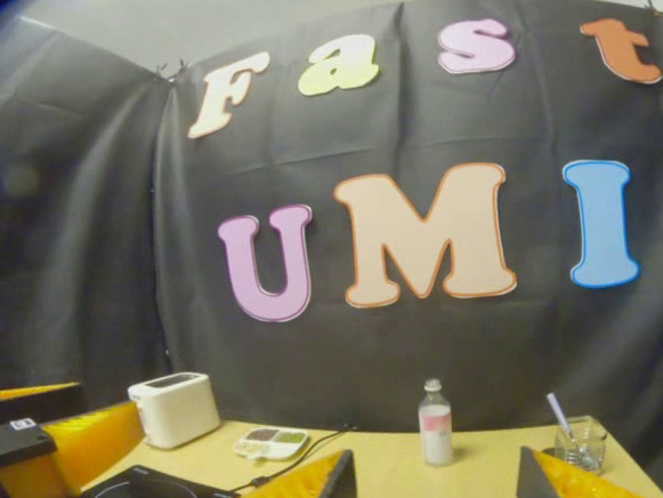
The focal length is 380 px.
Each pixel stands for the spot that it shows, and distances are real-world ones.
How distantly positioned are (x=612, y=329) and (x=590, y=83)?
0.657 metres

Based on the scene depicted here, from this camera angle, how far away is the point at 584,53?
63.4 centimetres

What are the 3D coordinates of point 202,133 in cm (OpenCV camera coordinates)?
(-42.0, -41.0, 105.1)

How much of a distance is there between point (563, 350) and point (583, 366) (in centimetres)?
6.6

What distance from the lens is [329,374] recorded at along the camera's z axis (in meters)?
0.831

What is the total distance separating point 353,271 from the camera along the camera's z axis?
820mm

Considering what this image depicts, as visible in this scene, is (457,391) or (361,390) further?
(361,390)

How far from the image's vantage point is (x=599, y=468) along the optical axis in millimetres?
372

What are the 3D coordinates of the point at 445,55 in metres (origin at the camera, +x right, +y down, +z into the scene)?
(0.236, -0.562, 0.777)

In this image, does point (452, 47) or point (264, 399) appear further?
point (264, 399)

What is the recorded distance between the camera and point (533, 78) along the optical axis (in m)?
0.684

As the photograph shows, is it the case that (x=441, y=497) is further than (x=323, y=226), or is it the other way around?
(x=323, y=226)

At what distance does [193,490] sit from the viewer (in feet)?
1.481

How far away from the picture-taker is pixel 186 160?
1061 millimetres

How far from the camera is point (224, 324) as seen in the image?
0.954m

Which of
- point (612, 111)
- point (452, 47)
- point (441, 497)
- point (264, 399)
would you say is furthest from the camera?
point (264, 399)

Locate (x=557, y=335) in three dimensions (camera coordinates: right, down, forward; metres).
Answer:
(0.463, 0.196, 0.637)

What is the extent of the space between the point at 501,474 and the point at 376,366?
1.282 feet

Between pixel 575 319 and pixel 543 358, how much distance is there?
4.67 inches

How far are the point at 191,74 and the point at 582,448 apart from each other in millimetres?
1596

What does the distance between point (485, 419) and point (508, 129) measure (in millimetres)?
744

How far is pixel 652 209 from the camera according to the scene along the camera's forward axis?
56.5cm

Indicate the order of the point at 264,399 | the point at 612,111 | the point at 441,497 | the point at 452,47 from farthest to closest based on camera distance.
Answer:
the point at 264,399
the point at 452,47
the point at 612,111
the point at 441,497
